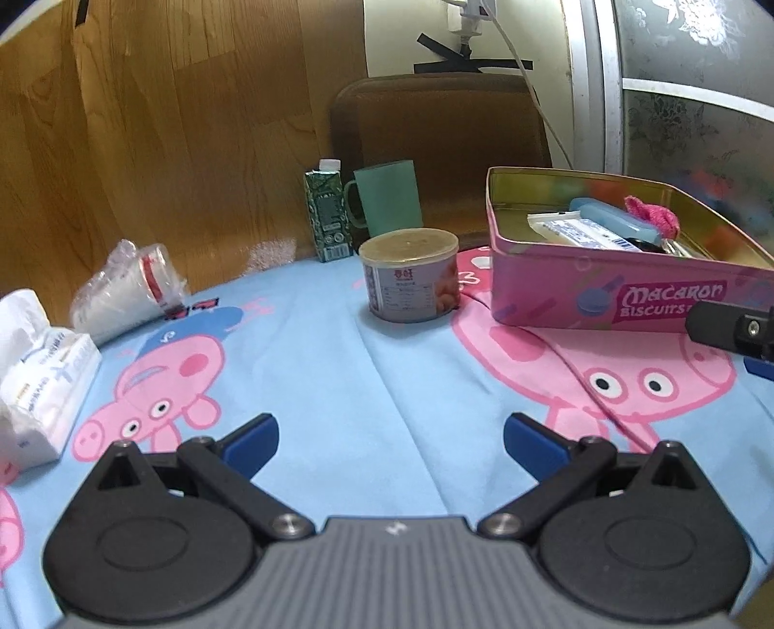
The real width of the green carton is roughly five centimetres.
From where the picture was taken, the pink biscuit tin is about twenty-three centimetres away.
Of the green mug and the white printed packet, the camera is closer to the white printed packet.
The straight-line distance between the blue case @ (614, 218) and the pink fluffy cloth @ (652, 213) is six centimetres.
